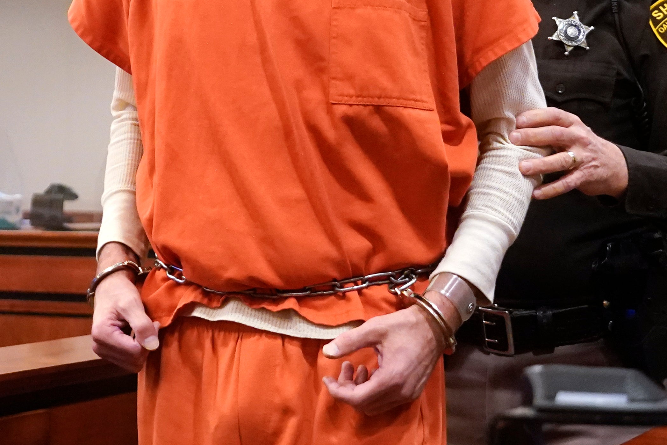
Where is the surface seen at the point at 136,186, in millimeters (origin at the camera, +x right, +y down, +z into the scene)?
(-197, -36, 1425)

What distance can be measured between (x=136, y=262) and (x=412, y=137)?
0.33 m

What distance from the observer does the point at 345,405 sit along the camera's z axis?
1231 millimetres

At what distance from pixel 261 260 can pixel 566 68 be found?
26.6 inches

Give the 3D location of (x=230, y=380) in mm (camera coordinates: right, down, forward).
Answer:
(-90, 138, 1269)

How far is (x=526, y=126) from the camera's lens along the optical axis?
4.48 ft

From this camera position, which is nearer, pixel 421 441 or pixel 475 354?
pixel 421 441

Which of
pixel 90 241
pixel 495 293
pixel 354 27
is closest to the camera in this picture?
pixel 354 27

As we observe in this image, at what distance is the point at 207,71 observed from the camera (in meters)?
1.25

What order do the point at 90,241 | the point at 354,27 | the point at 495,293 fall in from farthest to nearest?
1. the point at 90,241
2. the point at 495,293
3. the point at 354,27

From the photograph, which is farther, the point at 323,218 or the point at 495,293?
the point at 495,293

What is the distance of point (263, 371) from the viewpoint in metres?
1.25

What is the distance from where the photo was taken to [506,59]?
1345 mm

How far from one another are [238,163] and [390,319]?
0.19 m

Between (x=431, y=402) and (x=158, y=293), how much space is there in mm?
270

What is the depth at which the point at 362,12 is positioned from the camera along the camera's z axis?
4.04 ft

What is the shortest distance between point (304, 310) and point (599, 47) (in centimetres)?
70

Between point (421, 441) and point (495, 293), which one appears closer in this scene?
point (421, 441)

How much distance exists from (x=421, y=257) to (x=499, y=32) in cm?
22

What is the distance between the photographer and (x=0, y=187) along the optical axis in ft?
18.6

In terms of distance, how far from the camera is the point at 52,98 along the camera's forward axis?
695 centimetres

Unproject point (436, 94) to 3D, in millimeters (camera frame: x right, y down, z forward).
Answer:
(95, -118, 1305)

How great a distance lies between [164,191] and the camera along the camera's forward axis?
129cm
